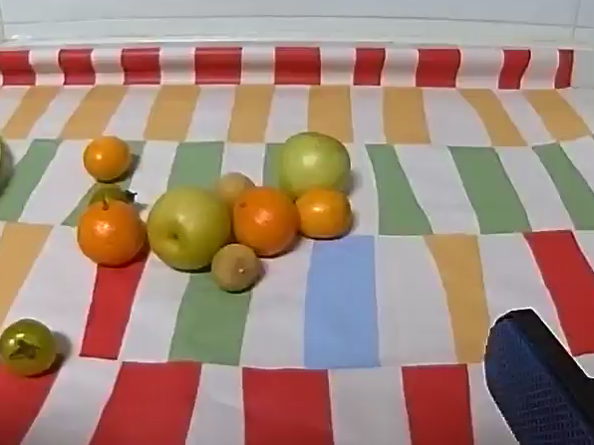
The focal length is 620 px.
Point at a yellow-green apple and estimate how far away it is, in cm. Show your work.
Pixel: (189, 228)
Opposite edges: (161, 260), (216, 192)
Size in the image = sqrt((216 - 161)**2 + (260 - 192)**2) = 87 px
True size ~ 5.1 cm
Depth = focal length * true size / size in the image = 620 * 5.1 / 87 = 36.3 cm
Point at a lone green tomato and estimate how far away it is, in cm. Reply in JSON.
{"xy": [28, 346], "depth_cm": 28.1}
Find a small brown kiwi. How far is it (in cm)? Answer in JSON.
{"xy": [235, 266], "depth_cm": 33.6}
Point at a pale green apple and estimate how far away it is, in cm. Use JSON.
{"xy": [314, 163], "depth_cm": 39.5}
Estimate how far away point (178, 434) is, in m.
0.258
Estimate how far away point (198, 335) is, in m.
0.314
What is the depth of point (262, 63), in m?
0.577
